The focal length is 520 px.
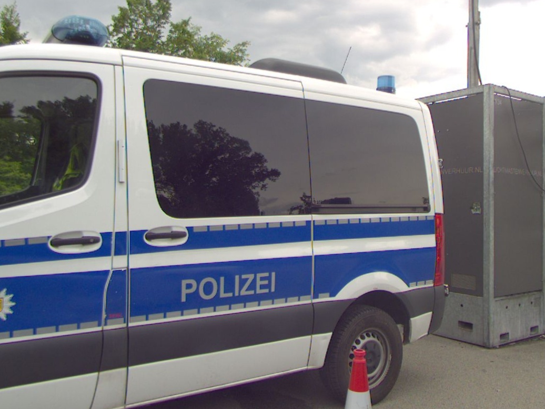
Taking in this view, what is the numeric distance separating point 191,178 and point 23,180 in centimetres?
144

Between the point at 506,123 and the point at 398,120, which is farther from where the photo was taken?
the point at 506,123

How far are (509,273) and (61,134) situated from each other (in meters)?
4.82

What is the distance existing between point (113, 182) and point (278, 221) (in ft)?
3.56

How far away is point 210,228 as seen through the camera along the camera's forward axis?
10.1 ft

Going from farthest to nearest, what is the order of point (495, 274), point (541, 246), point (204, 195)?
point (541, 246)
point (495, 274)
point (204, 195)

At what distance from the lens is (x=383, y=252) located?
3.88m

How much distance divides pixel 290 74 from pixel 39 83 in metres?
1.67

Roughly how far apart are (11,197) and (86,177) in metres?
1.81

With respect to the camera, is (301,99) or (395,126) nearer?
(301,99)

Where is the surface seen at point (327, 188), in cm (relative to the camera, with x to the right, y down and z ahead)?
(38, -10, 352)

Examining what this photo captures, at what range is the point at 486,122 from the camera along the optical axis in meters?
5.49

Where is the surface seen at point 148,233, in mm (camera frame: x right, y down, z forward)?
(-688, 158, 2868)

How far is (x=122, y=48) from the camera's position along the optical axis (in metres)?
2.93

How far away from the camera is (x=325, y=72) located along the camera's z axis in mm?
3685

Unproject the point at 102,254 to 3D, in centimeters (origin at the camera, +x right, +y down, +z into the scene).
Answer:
(-90, 25, 274)

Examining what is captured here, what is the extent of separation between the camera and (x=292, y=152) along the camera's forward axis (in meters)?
3.45

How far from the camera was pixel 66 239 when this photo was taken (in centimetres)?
261

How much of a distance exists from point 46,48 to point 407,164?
8.53 feet

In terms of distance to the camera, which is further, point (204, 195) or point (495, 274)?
point (495, 274)

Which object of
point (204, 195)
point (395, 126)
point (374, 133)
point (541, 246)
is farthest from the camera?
point (541, 246)

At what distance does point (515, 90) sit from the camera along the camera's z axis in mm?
5870

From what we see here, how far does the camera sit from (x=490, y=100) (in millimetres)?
5582
